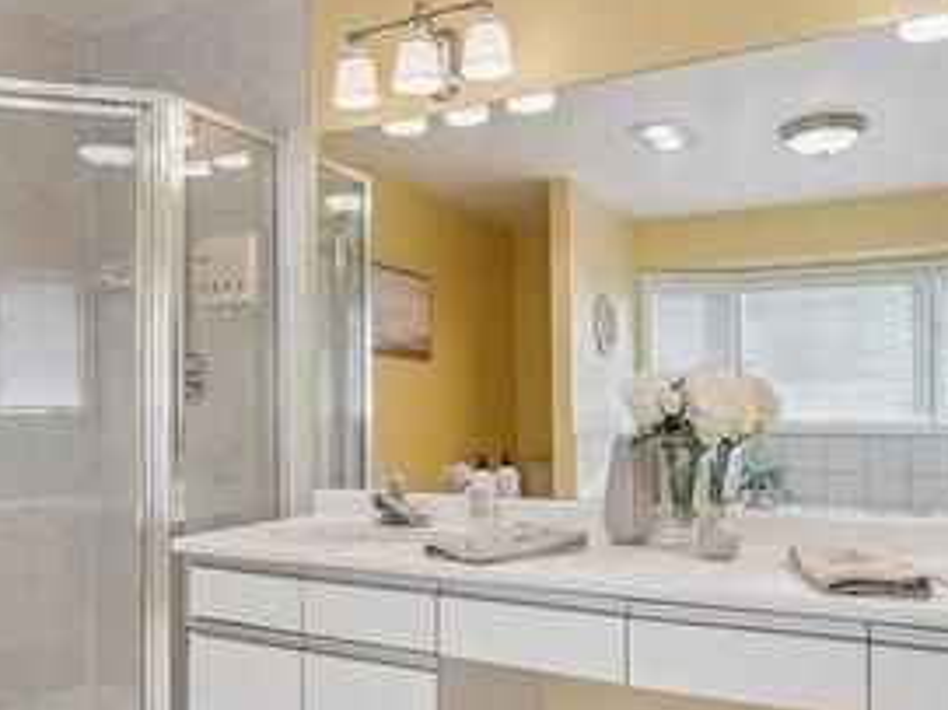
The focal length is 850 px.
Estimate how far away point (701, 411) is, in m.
1.88
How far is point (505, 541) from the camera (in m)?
1.84
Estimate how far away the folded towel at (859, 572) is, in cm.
144.3
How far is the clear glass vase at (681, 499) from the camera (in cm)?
191.3
